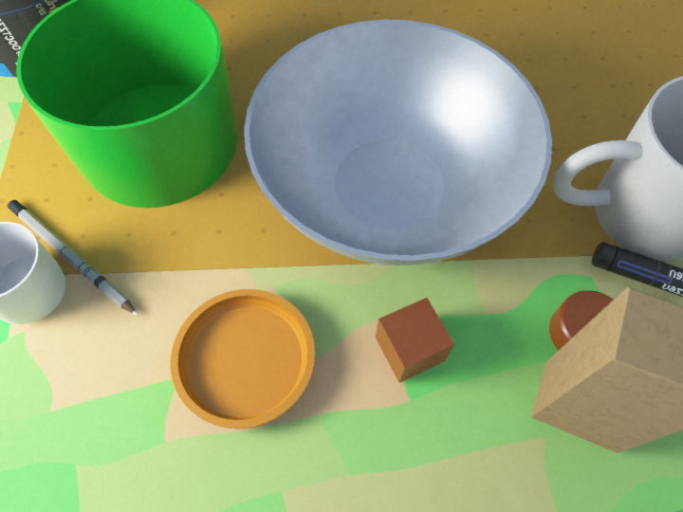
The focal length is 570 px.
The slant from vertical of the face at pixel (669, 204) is 3 deg.
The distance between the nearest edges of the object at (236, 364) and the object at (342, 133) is 4.0cm.
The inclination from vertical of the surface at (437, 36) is 17 deg.
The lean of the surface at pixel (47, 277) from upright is 2 deg.
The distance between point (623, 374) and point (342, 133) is 24.3cm.
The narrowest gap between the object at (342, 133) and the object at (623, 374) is 6.1cm.
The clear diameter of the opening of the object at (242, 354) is 7.2cm.
